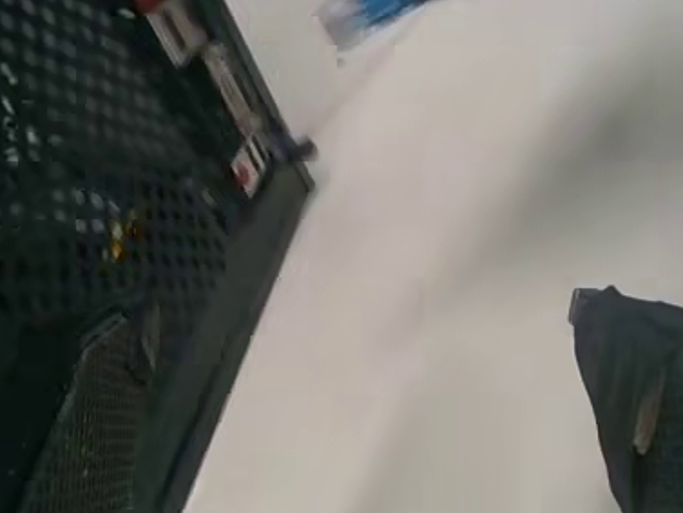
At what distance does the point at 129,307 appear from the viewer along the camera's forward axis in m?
0.09

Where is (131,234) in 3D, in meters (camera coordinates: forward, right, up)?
(0.214, -0.063, 0.006)

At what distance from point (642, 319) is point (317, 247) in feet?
0.70

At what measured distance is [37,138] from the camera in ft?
0.61

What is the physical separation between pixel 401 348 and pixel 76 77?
127mm

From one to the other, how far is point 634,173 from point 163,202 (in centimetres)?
15.7

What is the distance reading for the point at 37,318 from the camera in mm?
175

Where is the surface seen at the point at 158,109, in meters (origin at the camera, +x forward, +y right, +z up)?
(0.237, -0.061, 0.049)

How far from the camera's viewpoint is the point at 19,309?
6.72 inches

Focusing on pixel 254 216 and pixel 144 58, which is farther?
pixel 254 216

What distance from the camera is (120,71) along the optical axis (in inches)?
8.75

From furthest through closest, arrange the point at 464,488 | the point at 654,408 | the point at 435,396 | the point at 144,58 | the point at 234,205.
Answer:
the point at 234,205 > the point at 144,58 > the point at 435,396 > the point at 464,488 > the point at 654,408

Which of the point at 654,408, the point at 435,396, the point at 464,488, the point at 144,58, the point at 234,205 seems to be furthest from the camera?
the point at 234,205

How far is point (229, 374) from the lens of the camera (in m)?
0.25

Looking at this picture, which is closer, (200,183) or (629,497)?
(629,497)

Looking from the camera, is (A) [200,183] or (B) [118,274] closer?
(B) [118,274]

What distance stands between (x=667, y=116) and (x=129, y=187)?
0.624 ft

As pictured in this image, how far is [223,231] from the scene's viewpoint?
0.855 ft

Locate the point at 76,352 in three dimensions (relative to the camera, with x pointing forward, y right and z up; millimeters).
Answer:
(77, -29, -11)

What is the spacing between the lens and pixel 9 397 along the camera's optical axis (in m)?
0.07

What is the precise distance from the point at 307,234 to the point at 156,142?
0.300ft

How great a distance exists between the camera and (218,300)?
0.25 m

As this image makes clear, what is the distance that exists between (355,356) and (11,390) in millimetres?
167
